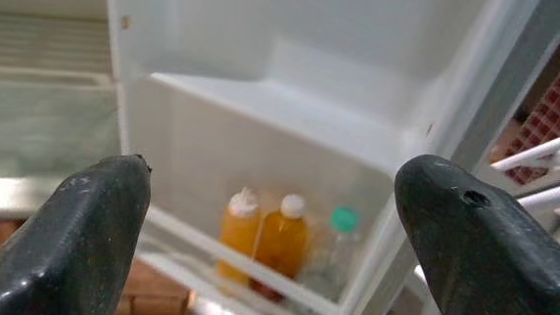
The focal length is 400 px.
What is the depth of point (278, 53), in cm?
43.4
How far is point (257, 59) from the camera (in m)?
0.44
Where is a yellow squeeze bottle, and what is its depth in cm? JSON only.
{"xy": [241, 219], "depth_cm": 52.8}
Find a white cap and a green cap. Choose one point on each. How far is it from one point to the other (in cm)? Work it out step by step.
White cap: pixel (293, 203), depth ≈ 49.8 cm
Green cap: pixel (343, 221), depth ≈ 47.7 cm
Offset in the image plane ≈ 6.0 cm
Depth offset = 49.8 - 47.7 = 2.1 cm
Distance = sqrt(offset in the image plane^2 + depth offset^2) = sqrt(6.0^2 + 2.1^2) = 6.4 cm
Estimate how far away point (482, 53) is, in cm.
30.3
